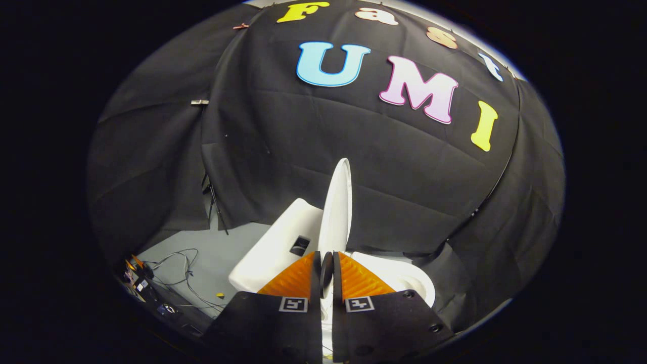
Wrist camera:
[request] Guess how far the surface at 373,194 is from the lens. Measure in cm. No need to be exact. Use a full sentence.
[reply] The surface at 373,194 is at a depth of 85 cm.
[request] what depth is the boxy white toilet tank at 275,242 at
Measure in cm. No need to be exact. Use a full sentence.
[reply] The range from the camera to the boxy white toilet tank at 275,242 is 37 cm.
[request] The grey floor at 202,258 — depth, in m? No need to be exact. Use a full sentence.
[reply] From the lens, the grey floor at 202,258 is about 0.83 m away.
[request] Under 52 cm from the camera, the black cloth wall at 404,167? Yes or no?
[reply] no
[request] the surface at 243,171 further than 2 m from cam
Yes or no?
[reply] no
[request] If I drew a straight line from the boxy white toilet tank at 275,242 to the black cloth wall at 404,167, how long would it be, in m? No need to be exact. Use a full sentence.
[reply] The boxy white toilet tank at 275,242 and the black cloth wall at 404,167 sit about 0.68 m from each other.
